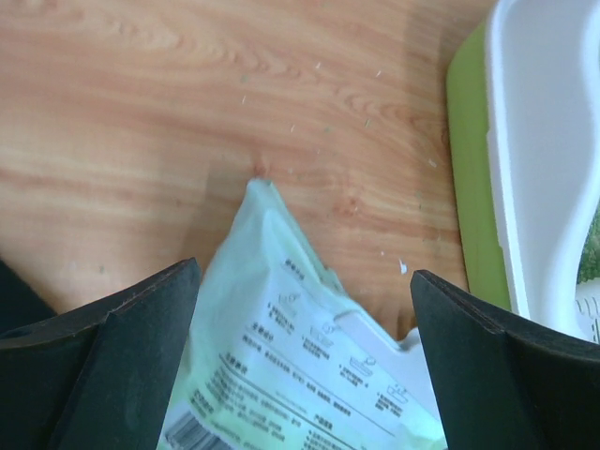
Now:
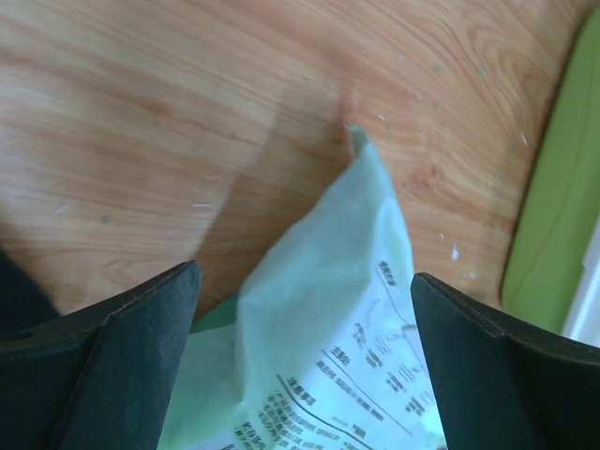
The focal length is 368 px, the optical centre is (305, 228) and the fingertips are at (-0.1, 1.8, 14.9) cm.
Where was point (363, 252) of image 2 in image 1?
[259, 251]
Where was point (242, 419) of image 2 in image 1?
[192, 388]
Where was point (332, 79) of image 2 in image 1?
[243, 153]
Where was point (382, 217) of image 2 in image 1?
[269, 225]
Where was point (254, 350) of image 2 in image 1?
[200, 335]
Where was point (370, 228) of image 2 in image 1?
[260, 233]
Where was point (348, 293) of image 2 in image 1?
[257, 282]
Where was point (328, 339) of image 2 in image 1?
[248, 318]
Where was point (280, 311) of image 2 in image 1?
[216, 305]
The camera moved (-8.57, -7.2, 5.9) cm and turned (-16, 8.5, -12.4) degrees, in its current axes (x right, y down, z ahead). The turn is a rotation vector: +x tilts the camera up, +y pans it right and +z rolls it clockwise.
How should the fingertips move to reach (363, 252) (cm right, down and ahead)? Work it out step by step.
Same point in image 1: (259, 251)
Lens distortion: small
Corrected for the turn = (259, 251) rotated by (16, -8.5, 12.4) degrees = (208, 129)
Disparity in x = 208 − 363 = -155 px
Pixels from centre = 208 − 305 = -97 px
Depth = (focal length × move right − pixels from centre × move ahead) / disparity = (368 × (-8.57) − (-97) × 5.9) / (-155) = (-3153.76 − (-572.3)) / (-155) = -2581.46 / (-155) = 16.7 cm
Right of the camera = (x − centre x) × depth / focal length = (363 − 305) × 16.7 / 368 = 2.6 cm
Down from the camera = (y − centre y) × depth / focal length = (252 − 228) × 16.7 / 368 = 1.1 cm
Offset = (right, down, depth) − fingertips = (2.6, 1.1, 16.7) − (-0.1, 1.8, 14.9) = (2.7, -0.7, 1.8) cm
If I closed now, would that point be between the fingertips? no
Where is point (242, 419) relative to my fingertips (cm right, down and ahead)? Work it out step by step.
Same point in image 1: (192, 388)
Lens distortion: small
Corrected for the turn = (192, 388) rotated by (16, -8.5, 12.4) degrees = (118, 250)
Disparity in y = 250 − 419 = -169 px
Pixels from centre = 250 − 228 = 22 px
Depth = (focal length × move down − pixels from centre × move ahead) / disparity = (368 × (-7.2) − 22 × 5.9) / (-169) = (-2649.6 − 129.8) / (-169) = -2779.4 / (-169) = 16.4 cm
Right of the camera = (x − centre x) × depth / focal length = (242 − 305) × 16.4 / 368 = -2.8 cm
Down from the camera = (y − centre y) × depth / focal length = (419 − 228) × 16.4 / 368 = 8.5 cm
Offset = (right, down, depth) − fingertips = (-2.8, 8.5, 16.4) − (-0.1, 1.8, 14.9) = (-2.7, 6.7, 1.5) cm
If I closed now, would that point be between the fingertips? no
